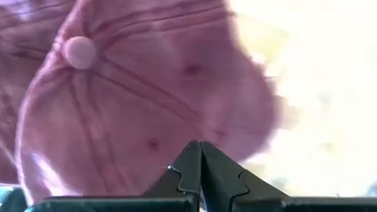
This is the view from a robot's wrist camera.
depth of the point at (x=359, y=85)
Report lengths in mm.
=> 216
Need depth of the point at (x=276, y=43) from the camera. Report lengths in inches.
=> 9.1
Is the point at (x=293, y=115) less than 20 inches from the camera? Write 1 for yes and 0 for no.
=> 1
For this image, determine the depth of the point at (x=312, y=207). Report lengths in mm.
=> 35
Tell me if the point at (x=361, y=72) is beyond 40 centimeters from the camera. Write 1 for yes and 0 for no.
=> 0
